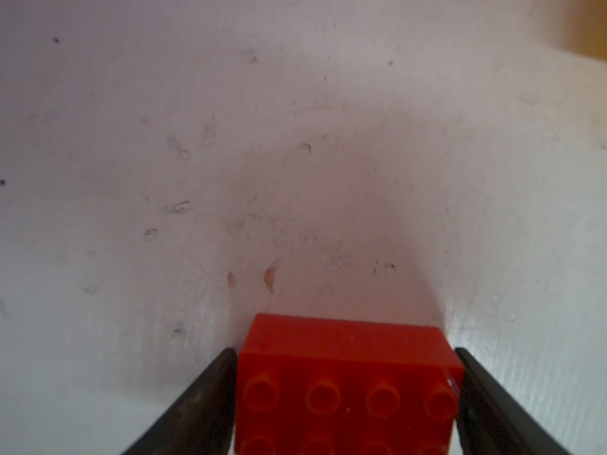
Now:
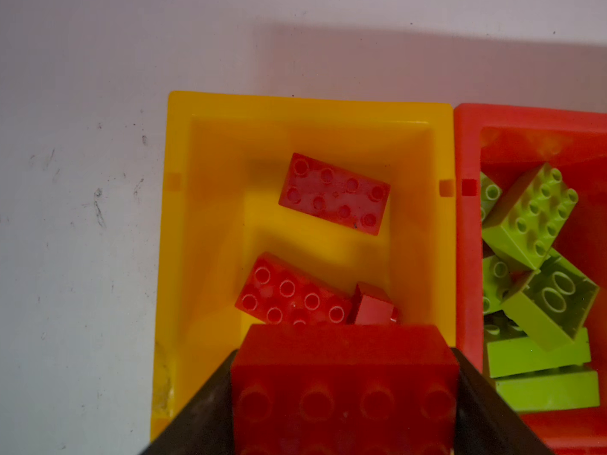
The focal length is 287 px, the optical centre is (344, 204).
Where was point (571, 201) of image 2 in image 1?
out of view
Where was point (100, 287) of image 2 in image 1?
out of view
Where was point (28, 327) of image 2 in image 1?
out of view
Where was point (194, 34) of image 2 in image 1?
out of view
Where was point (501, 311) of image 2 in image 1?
out of view
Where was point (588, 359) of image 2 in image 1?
out of view
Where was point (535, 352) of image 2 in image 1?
out of view
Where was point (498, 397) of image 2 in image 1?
on the gripper
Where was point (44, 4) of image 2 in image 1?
out of view
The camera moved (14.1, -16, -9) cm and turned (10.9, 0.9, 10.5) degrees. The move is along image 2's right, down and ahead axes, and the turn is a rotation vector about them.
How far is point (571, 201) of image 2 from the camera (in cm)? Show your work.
In image 1: out of view, so can't triangulate
Depth by eye ≈ 17.9 cm
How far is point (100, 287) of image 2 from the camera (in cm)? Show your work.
In image 1: out of view, so can't triangulate
Depth by eye ≈ 18.5 cm
